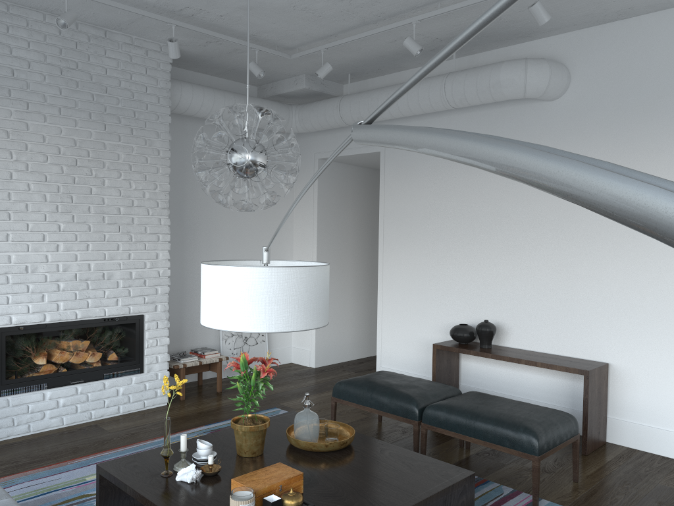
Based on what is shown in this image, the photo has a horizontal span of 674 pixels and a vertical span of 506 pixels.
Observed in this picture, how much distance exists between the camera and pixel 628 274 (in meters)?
4.40

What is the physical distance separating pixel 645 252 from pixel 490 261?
1.28m

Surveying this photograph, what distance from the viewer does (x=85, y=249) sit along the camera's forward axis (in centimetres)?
470

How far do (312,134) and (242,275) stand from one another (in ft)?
17.3

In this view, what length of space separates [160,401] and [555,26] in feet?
15.0

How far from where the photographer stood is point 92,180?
15.5 feet

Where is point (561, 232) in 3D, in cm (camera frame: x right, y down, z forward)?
(183, -16, 476)

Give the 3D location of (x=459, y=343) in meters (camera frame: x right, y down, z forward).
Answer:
(1.09, 0.80, 5.18)

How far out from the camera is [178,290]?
235 inches

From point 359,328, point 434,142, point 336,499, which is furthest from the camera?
point 359,328

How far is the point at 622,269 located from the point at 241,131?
3171mm

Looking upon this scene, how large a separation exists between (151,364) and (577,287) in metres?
3.67

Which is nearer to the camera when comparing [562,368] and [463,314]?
[562,368]

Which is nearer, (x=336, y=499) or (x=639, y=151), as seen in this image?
(x=336, y=499)

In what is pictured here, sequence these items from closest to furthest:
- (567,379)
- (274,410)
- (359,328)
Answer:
(567,379)
(274,410)
(359,328)

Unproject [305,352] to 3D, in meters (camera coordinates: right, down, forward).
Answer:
(-0.38, 1.18, 6.93)

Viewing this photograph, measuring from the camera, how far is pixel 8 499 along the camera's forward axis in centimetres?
254

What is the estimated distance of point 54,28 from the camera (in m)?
4.48

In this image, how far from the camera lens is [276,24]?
4623 mm

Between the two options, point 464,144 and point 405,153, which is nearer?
point 464,144

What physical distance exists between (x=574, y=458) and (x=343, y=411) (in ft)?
6.74

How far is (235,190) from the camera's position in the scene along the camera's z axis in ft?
9.21

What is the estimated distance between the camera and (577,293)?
4670 mm
